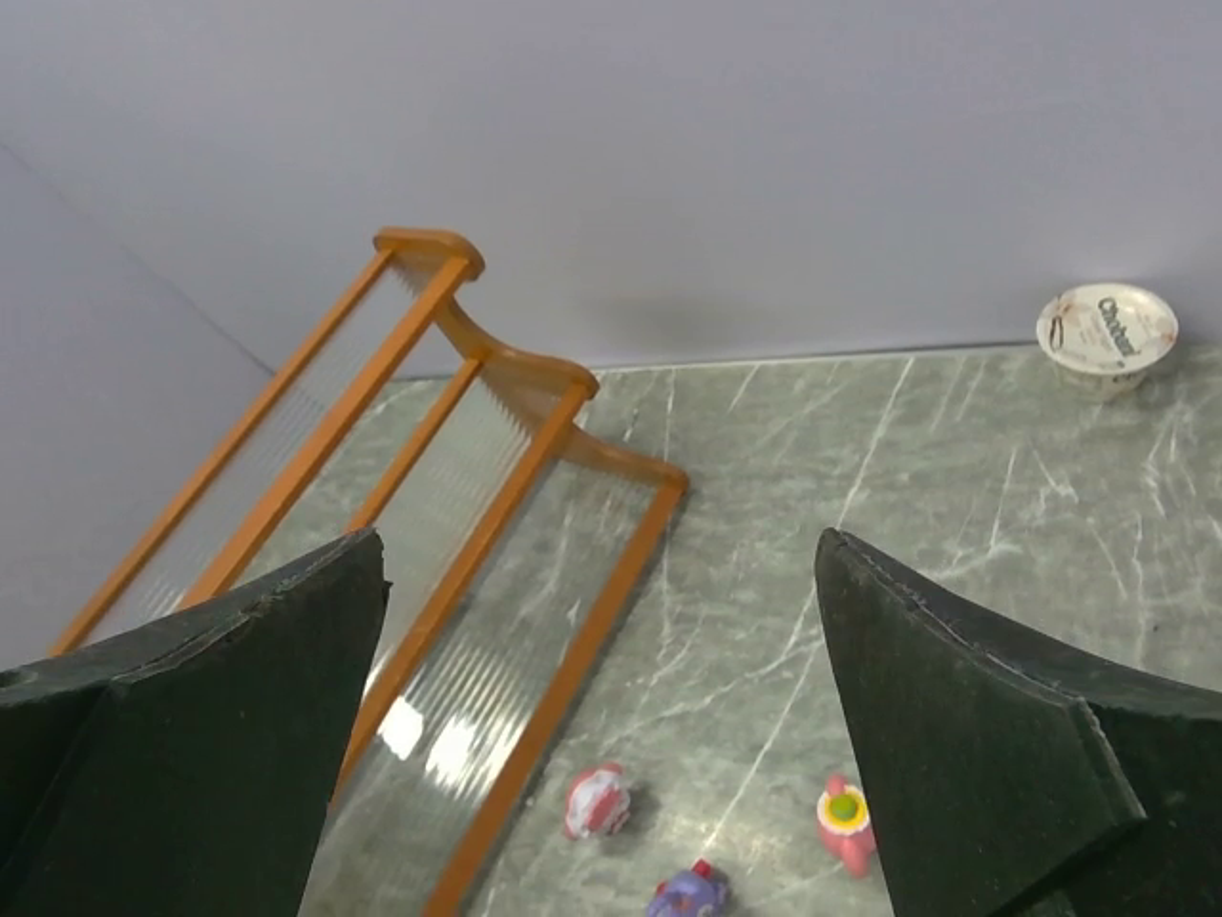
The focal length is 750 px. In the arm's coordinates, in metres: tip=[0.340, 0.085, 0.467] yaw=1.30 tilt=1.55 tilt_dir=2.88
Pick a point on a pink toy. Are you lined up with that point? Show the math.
Pink toy: pixel (846, 831)
Going straight down, the gripper lands at: (883, 892)
Gap right in the image ≈ -0.010 m
Gap up in the image ≈ 0.025 m
Image right, in the arm's axes = (cos(yaw), sin(yaw)) = (cos(1.30), sin(1.30)) = (0.267, 0.964)
Image up, in the arm's axes = (-sin(yaw), cos(yaw)) = (-0.964, 0.267)
Move = gap right × image right + gap up × image up = -0.010 × (0.267, 0.964) + 0.025 × (-0.964, 0.267) = (-0.027, -0.003) m
Goal = tip + move = (0.340, 0.085) + (-0.027, -0.003) = (0.313, 0.082) m
Length of the move = √((-0.027)² + (-0.003)²) = 0.027 m
Lined up (within 0.02 m)? 0.027 ≥ 0.02, so no
